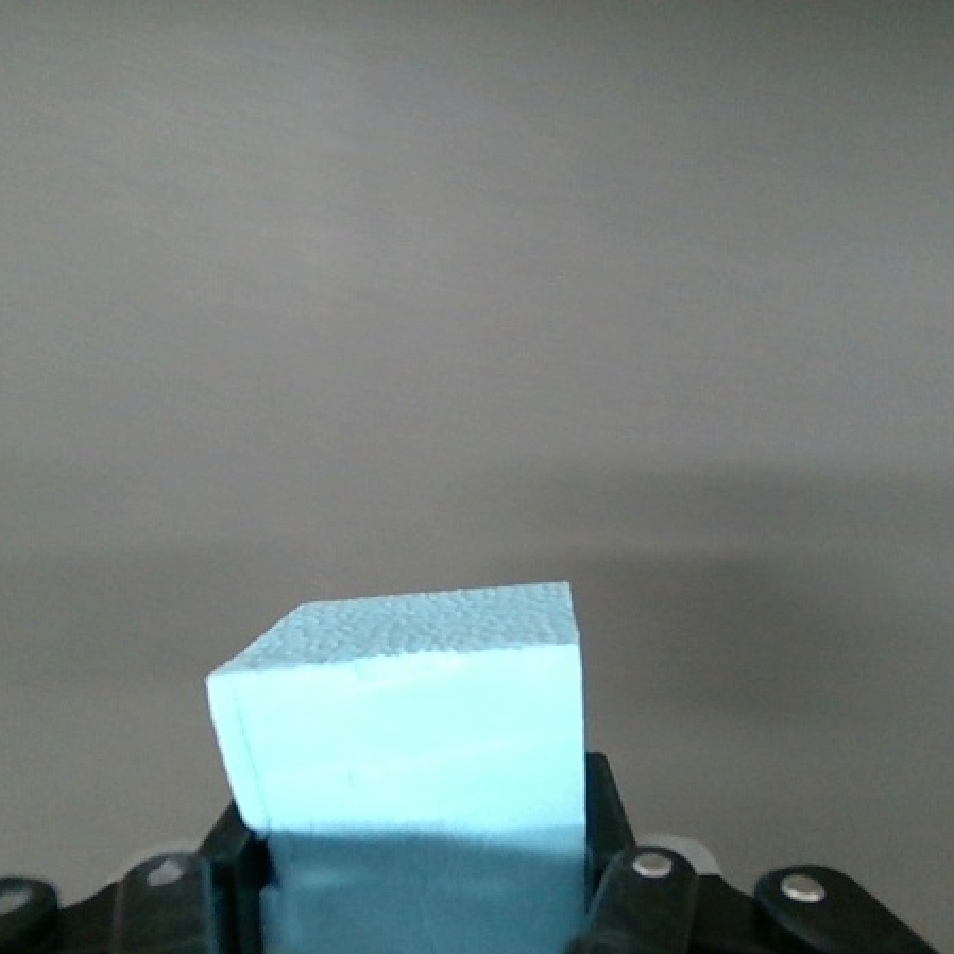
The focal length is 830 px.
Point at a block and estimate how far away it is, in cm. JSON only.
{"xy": [402, 731], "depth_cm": 12.6}
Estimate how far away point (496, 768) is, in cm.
12.6
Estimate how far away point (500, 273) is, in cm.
34.6
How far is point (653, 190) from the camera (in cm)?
33.5
